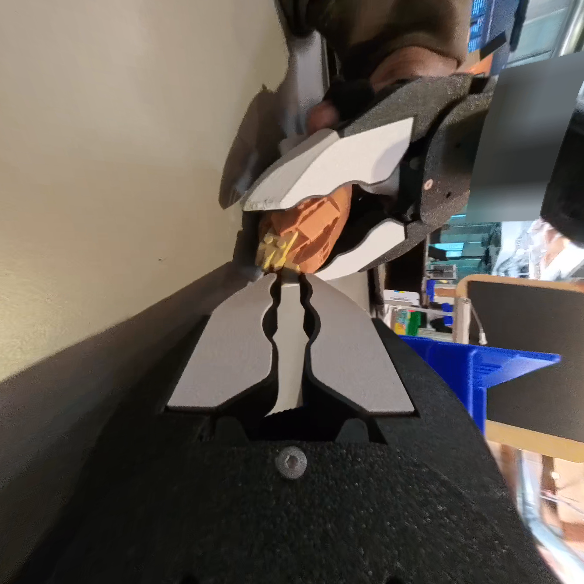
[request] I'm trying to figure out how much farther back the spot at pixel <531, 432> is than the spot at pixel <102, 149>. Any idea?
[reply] That's about 37 centimeters.
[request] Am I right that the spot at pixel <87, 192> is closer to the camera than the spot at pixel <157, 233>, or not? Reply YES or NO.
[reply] YES
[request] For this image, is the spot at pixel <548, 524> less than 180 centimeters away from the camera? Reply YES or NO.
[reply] NO
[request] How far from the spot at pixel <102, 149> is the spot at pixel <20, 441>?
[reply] About 9 centimeters.
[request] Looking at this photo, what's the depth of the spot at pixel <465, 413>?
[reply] I'd estimate 6 centimeters.
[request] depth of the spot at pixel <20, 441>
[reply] It's roughly 7 centimeters from the lens.
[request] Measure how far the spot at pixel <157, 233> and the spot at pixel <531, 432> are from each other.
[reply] That's roughly 68 centimeters.
